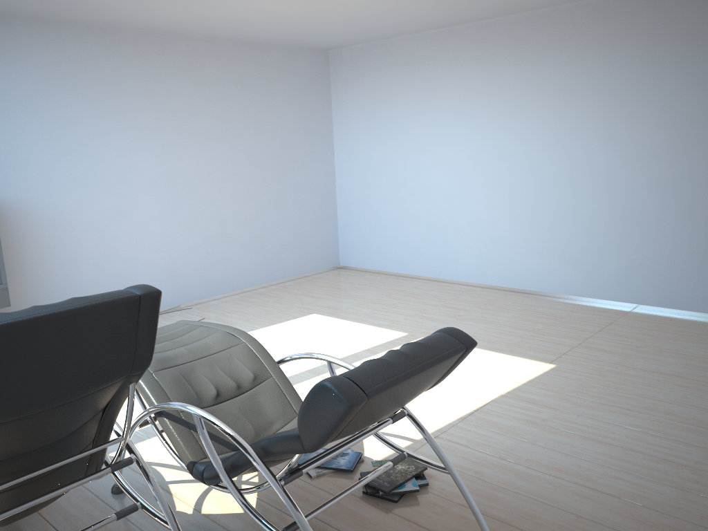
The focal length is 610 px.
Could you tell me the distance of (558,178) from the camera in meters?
6.30

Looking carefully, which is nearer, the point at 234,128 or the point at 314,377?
the point at 314,377

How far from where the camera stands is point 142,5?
5218mm

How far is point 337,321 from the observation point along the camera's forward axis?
6000 millimetres

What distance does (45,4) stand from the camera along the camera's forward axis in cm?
505

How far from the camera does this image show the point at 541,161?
639cm

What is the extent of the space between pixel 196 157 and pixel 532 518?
5.29 m

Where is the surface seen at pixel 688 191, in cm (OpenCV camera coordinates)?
(300, -67, 551)

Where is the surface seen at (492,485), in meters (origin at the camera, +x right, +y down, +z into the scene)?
(0.69, 1.09, 3.04)

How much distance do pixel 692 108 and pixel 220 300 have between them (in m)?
5.15

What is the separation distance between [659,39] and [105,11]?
16.1 ft

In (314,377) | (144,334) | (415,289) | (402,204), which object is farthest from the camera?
(402,204)

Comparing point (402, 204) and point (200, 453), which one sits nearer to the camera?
point (200, 453)

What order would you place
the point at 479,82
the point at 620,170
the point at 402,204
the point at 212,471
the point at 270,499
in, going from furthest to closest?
the point at 402,204 → the point at 479,82 → the point at 620,170 → the point at 270,499 → the point at 212,471

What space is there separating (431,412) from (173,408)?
1842 millimetres

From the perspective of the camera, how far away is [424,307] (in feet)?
20.9

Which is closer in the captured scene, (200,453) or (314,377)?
(200,453)

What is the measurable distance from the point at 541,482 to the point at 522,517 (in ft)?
1.06

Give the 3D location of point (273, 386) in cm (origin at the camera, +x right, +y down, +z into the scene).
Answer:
(-41, 62, 314)

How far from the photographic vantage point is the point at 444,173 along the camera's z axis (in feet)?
23.7

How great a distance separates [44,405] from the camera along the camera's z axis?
6.25 feet

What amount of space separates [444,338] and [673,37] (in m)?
4.53

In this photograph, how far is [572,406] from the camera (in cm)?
388
